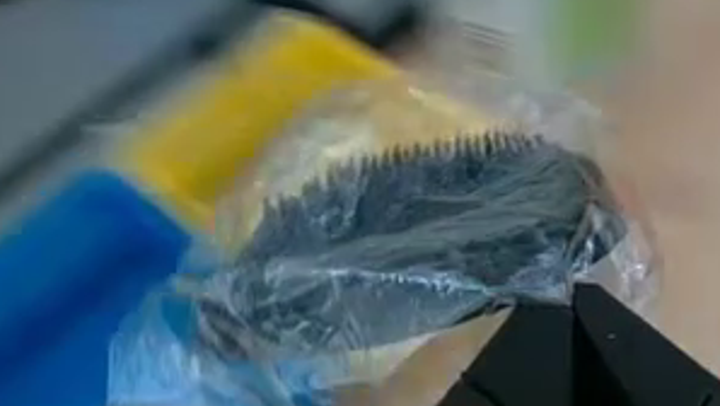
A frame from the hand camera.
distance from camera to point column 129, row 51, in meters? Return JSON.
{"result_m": 1.844}
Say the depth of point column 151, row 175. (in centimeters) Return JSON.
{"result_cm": 37.6}
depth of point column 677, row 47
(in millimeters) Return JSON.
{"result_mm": 422}
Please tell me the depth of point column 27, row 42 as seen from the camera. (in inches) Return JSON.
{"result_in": 77.1}
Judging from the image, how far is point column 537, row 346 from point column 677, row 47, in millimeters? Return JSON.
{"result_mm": 391}
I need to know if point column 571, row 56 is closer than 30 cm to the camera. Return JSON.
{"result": false}
